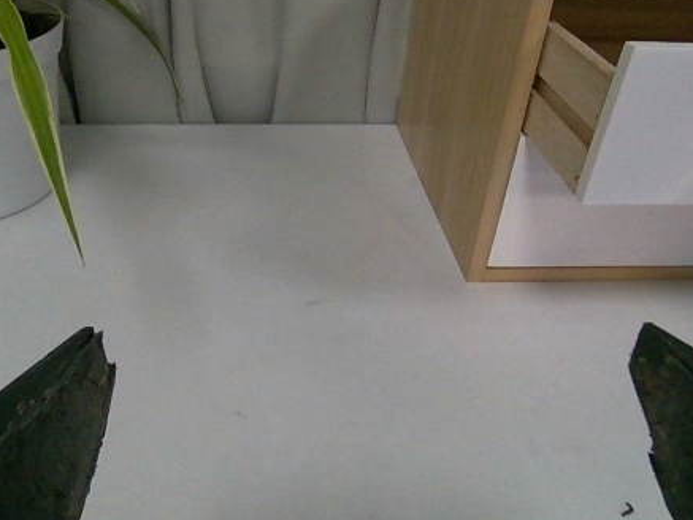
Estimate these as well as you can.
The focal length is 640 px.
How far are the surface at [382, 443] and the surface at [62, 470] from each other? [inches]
About 10.5 inches
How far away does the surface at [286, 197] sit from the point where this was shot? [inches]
About 21.0 inches
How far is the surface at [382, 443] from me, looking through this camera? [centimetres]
About 33.6 centimetres
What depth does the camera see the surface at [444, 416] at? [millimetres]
About 355 millimetres
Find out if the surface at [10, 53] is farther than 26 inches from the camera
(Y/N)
N
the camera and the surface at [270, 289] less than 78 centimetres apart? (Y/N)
Y
